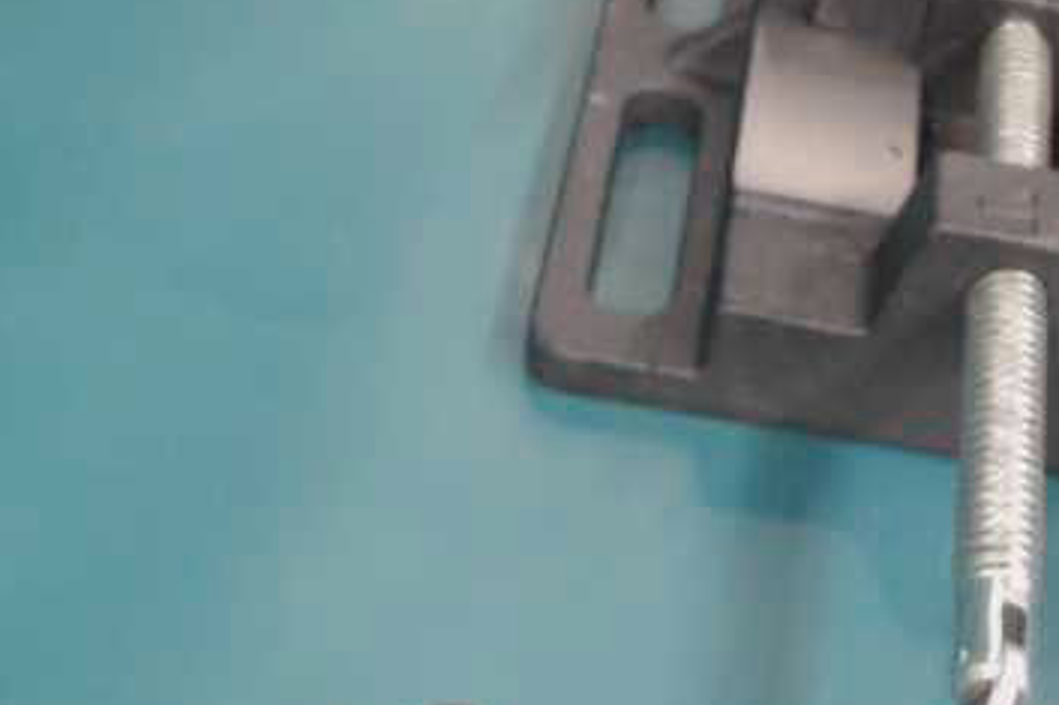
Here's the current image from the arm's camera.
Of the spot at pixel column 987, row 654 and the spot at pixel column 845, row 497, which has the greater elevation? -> the spot at pixel column 987, row 654
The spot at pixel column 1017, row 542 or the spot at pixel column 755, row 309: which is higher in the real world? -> the spot at pixel column 1017, row 542
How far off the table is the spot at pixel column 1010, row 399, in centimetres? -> approx. 4.2 cm
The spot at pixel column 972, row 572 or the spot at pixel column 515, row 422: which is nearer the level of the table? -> the spot at pixel column 515, row 422
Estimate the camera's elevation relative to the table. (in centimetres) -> approx. 24.6 cm
